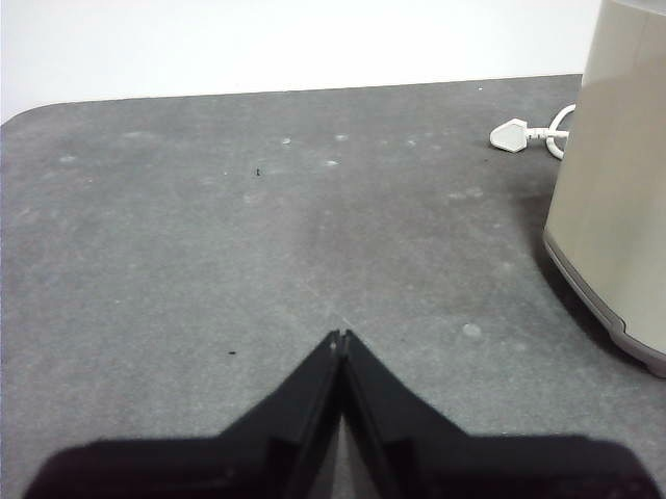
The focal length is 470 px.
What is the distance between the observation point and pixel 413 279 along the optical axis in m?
0.332

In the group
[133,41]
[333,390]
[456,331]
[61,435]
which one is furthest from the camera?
[133,41]

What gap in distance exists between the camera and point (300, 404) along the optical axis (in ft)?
0.292

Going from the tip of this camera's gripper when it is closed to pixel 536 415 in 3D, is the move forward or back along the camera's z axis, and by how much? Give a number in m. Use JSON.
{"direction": "forward", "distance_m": 0.116}

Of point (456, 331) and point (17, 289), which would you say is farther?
point (17, 289)

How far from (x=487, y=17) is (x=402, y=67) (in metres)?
0.140

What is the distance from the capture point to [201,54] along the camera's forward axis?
68.9cm

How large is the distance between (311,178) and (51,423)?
30.3 cm

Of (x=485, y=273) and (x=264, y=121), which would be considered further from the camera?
(x=264, y=121)

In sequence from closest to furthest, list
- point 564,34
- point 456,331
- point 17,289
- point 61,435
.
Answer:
1. point 61,435
2. point 456,331
3. point 17,289
4. point 564,34

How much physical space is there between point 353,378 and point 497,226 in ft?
1.040

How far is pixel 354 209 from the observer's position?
0.415 m

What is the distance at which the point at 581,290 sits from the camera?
0.283m

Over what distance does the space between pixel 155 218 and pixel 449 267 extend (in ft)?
0.829

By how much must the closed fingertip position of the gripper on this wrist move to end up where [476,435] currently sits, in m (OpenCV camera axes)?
(0.065, 0.060, 0.108)

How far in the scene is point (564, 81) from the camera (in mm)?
704

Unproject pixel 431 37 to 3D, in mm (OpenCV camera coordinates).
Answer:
(135, -318, 708)

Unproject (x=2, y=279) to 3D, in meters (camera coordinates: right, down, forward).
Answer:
(-0.246, 0.021, 0.345)

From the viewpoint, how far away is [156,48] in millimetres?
679

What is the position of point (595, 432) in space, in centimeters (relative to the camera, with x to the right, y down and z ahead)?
(12.3, 8.8, 22.9)

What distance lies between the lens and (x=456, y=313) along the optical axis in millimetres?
301

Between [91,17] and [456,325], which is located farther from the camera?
[91,17]

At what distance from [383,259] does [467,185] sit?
0.478ft

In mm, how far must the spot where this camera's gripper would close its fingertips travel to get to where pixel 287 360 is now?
157

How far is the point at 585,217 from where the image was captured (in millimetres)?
275

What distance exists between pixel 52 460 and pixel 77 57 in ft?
2.521

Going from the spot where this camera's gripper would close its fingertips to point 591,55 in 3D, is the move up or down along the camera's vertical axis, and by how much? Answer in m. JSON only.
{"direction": "up", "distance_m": 0.139}
